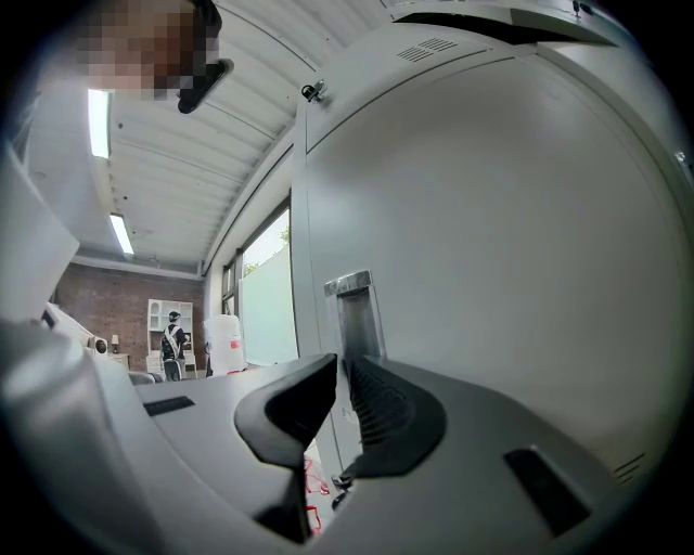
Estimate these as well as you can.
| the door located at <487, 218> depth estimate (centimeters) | 6.8 |
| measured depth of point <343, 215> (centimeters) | 13.2 |
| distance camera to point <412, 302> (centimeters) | 10.1 |
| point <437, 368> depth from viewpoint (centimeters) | 9.0 |
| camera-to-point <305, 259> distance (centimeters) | 14.9 |
